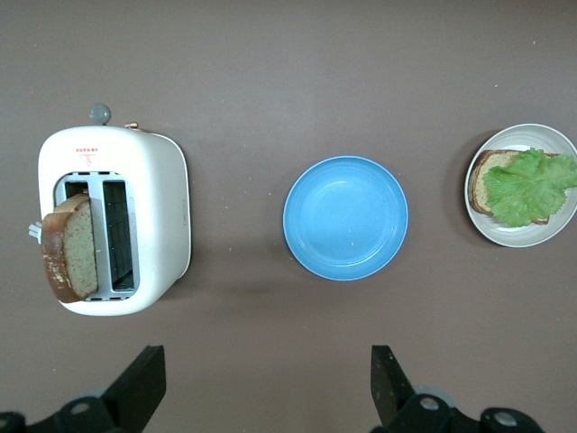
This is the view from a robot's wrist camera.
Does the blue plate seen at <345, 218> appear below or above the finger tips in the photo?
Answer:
above
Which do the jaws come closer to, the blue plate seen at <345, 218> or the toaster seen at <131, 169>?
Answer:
the toaster
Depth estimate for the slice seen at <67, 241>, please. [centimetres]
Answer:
approximately 34.4 centimetres
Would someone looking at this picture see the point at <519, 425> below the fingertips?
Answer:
yes
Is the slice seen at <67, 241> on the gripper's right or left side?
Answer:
left
